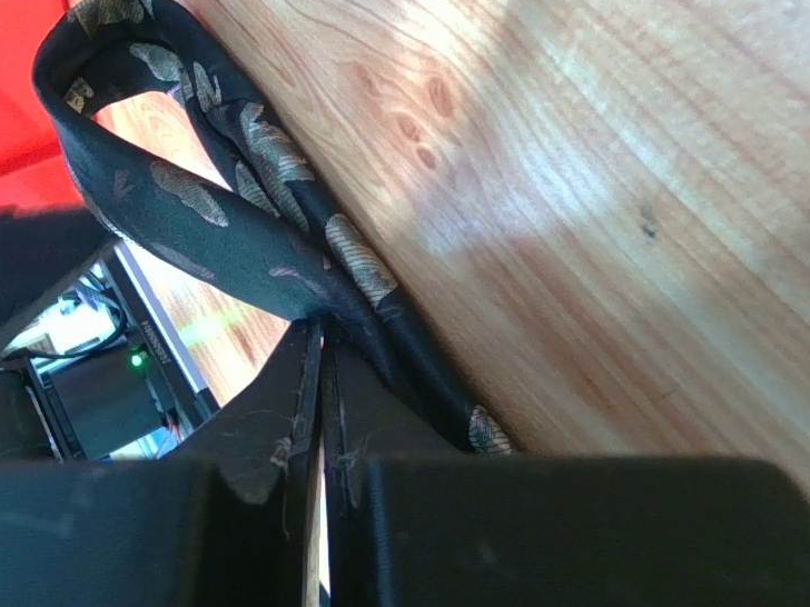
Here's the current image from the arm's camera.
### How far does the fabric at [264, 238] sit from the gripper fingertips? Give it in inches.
Roughly 1.1 inches

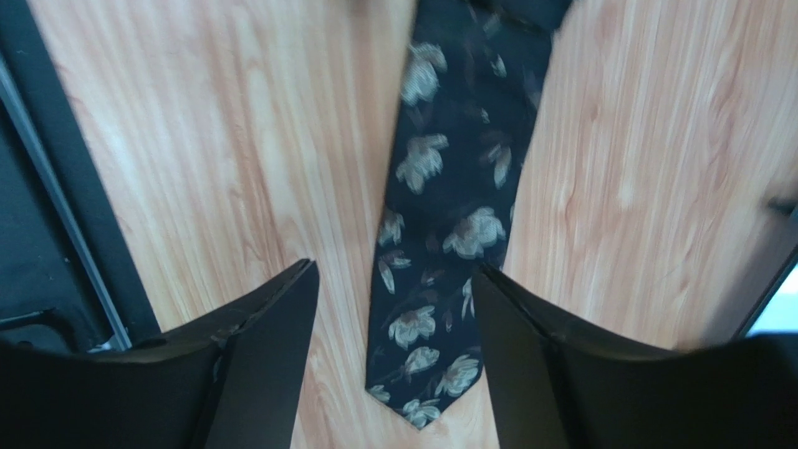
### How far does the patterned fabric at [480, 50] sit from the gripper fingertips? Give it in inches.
Roughly 4.9 inches

